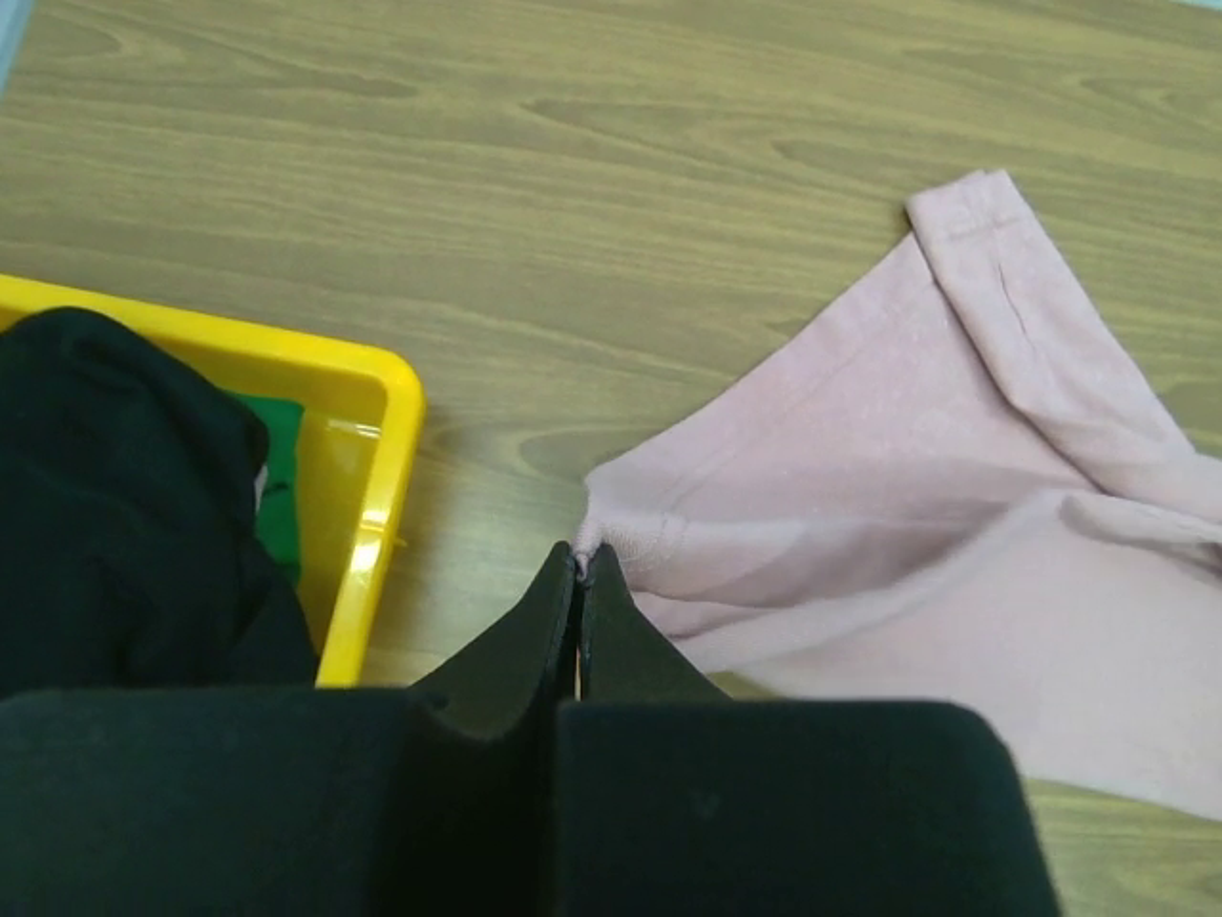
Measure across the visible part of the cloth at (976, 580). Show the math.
Real size ≈ 25.9 cm
Endpoints: (779, 350), (1169, 806)
Size in pixels = √((1169 - 779)² + (806 - 350)²) = 600 px
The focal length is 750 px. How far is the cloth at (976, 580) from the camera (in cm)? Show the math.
Distance = focal length × real size / size in pixels = 750 × 25.9 / 600 = 32.4 cm
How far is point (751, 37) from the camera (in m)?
0.376
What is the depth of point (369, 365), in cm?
26.1
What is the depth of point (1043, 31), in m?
0.395
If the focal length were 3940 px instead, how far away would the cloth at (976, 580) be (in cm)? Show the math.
Distance = focal length × real size / size in pixels = 3940 × 25.9 / 600 = 170.1 cm
